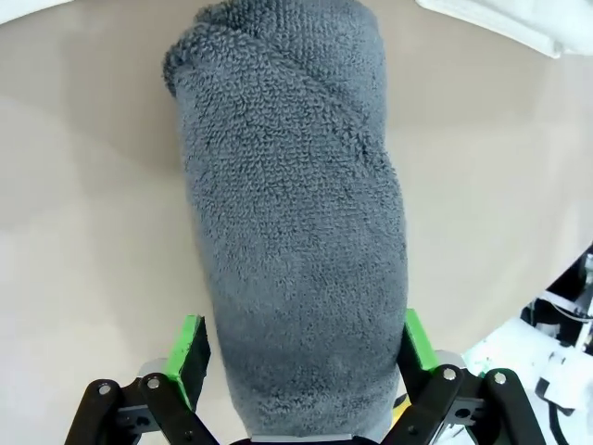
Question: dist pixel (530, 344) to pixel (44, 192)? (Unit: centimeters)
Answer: My estimate is 72.4 cm.

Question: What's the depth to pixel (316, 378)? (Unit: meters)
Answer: Maybe 0.110 m.

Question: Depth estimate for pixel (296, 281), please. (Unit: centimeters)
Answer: About 10.3 cm.

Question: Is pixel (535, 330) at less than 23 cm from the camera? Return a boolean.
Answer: False

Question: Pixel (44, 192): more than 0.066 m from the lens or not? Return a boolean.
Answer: True

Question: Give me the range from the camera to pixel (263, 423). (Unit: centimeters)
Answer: Approximately 11.7 cm.

